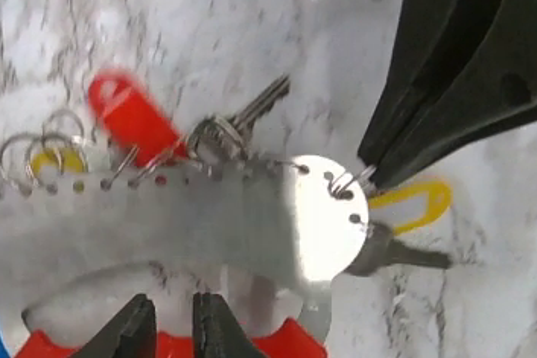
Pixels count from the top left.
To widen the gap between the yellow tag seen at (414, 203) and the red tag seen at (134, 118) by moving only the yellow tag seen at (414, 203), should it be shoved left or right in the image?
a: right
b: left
a
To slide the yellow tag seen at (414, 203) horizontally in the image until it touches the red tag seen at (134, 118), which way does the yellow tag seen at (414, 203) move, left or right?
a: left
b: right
a
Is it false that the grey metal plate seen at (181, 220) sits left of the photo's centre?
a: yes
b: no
b
